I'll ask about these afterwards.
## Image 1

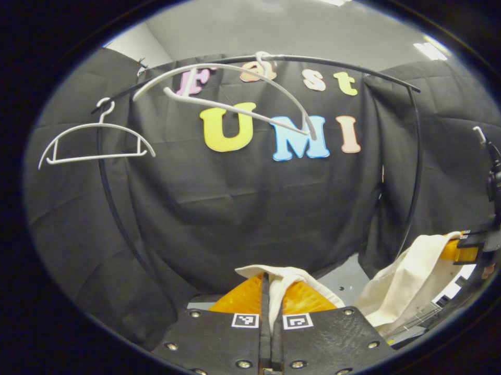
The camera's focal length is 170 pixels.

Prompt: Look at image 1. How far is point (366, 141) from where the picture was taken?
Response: ~95.5 centimetres

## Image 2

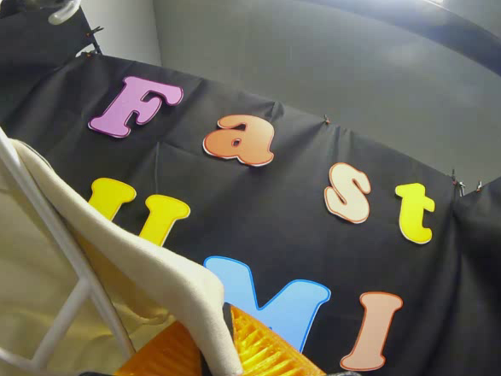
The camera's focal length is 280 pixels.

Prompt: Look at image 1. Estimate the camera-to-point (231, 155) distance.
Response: ~85.7 centimetres

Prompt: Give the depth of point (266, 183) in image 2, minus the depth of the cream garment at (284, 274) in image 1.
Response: 64.9 centimetres

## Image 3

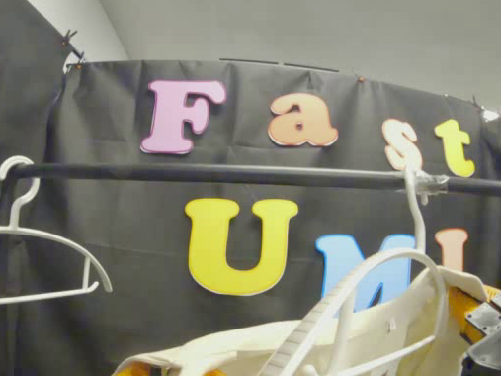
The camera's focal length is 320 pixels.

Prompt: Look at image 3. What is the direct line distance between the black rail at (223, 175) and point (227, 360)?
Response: ~18.8 centimetres

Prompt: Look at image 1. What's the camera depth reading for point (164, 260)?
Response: ~84.3 centimetres

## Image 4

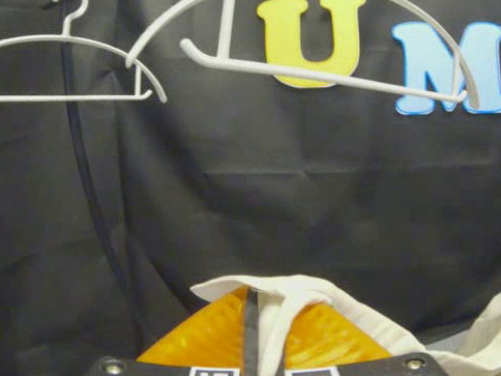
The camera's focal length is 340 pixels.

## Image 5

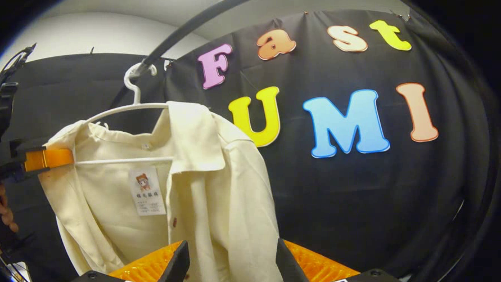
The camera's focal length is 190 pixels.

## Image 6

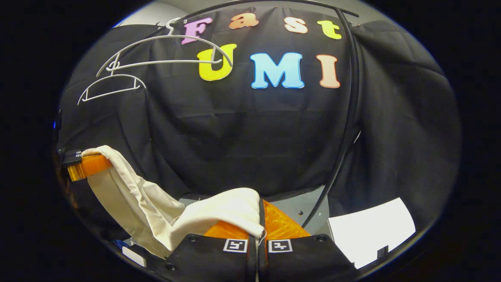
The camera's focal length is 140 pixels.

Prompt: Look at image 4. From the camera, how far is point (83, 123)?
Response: ~88.9 centimetres

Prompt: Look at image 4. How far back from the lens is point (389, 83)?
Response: ~82.2 centimetres

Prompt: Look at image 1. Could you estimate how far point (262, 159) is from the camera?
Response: ~87.2 centimetres

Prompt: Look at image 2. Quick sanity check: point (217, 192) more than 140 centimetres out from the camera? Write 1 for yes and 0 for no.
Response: 0

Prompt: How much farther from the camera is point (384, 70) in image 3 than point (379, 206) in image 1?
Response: 161.7 centimetres

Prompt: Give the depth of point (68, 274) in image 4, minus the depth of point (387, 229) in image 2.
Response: 13.4 centimetres

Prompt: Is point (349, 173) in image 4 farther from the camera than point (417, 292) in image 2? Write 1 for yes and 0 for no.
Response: 1

